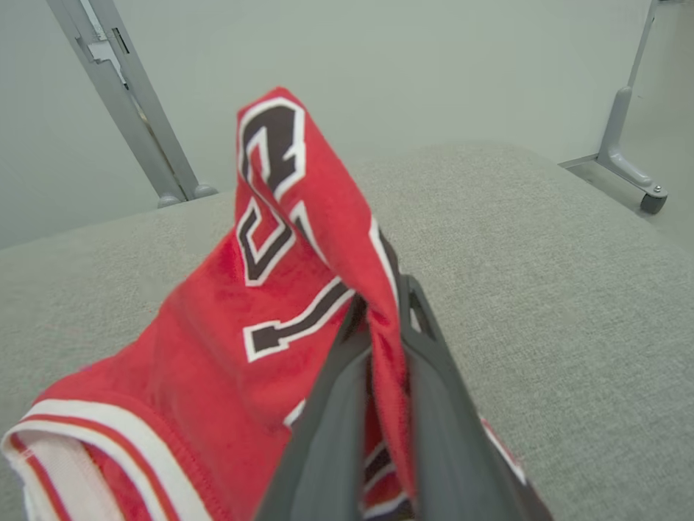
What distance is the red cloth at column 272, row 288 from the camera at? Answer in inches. 4.6 in
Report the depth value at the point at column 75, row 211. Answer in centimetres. 66.5 cm
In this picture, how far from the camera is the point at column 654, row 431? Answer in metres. 0.157 m
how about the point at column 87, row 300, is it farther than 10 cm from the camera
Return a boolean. True
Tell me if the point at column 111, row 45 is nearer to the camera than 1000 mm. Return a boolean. True
